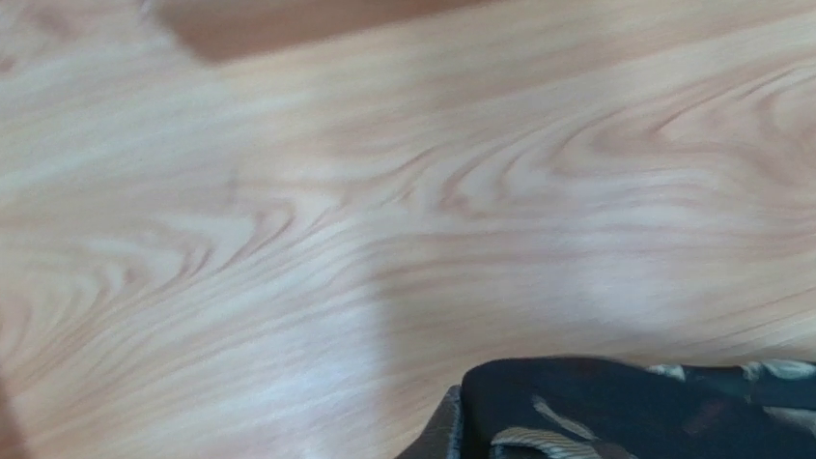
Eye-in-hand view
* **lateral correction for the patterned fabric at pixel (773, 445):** right
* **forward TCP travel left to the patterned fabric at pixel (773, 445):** 3.1 cm
